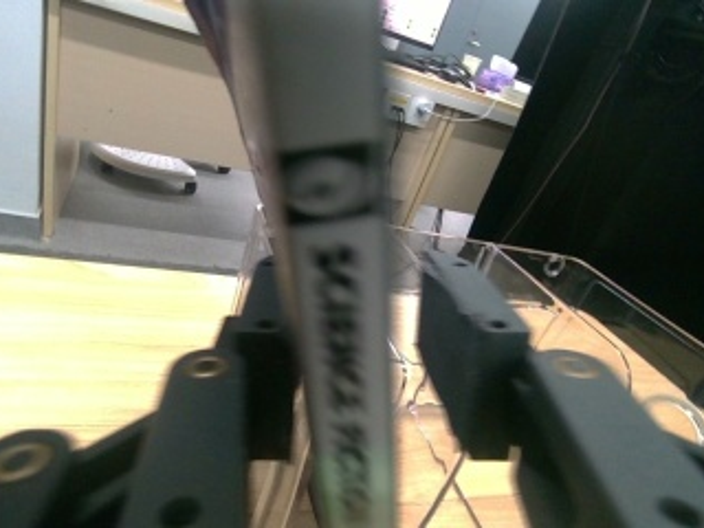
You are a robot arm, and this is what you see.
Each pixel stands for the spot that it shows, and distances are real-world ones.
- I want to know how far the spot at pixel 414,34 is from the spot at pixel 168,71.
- 97.5 centimeters
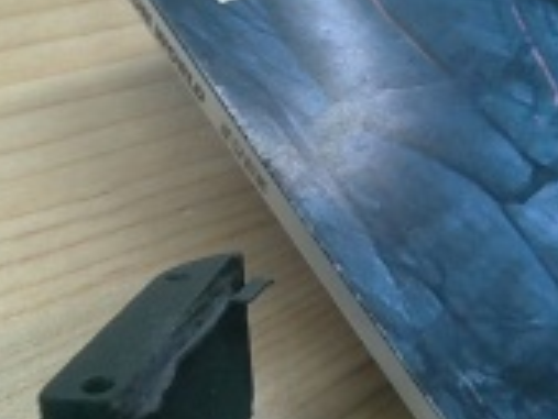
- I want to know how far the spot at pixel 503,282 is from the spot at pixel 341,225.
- 2.4 centimeters
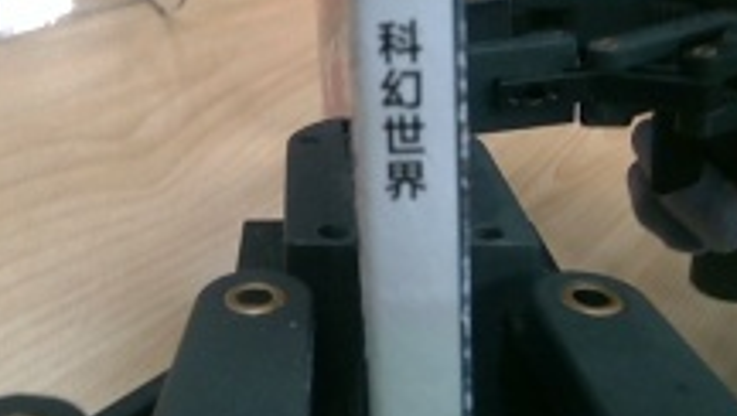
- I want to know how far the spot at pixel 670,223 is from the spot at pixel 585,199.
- 11.6 centimeters
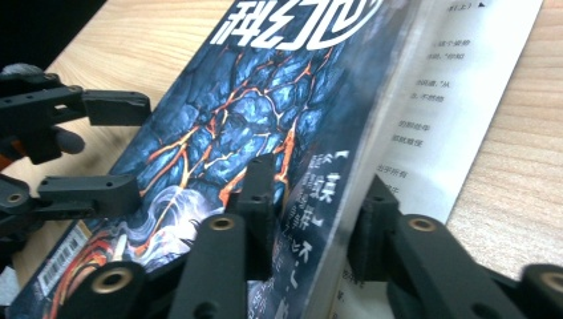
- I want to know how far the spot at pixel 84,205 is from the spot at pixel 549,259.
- 17.5 centimeters
